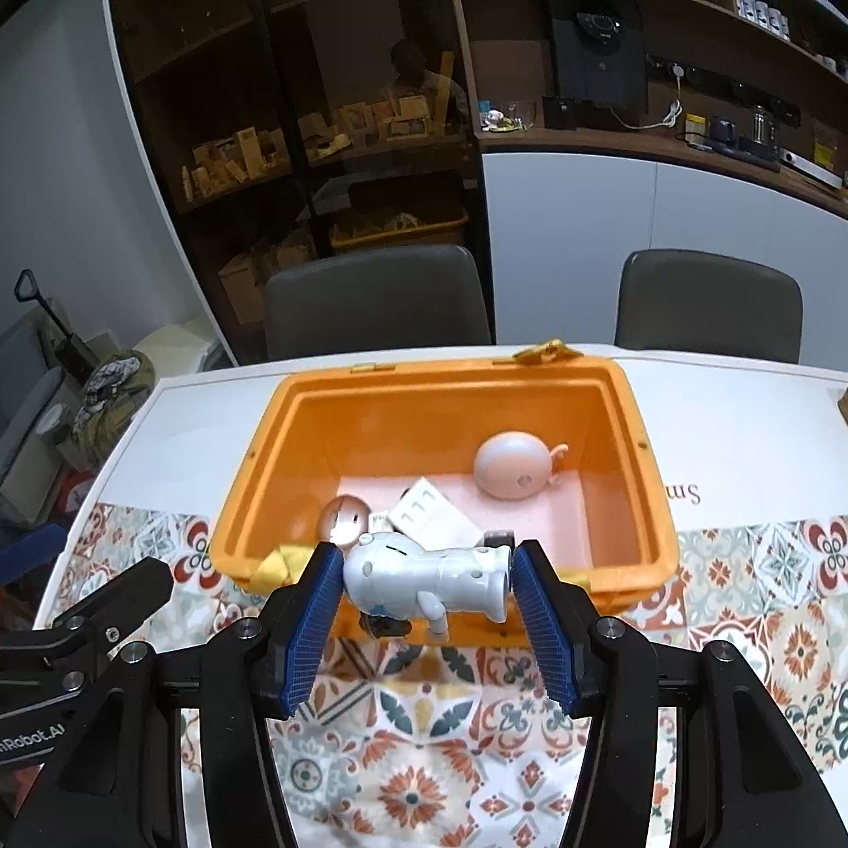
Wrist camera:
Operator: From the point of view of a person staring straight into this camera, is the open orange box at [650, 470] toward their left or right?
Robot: Left.
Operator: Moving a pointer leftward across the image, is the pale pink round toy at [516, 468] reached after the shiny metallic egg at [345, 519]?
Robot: No.
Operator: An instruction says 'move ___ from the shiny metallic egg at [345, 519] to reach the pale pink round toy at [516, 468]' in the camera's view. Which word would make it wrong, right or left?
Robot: Left.
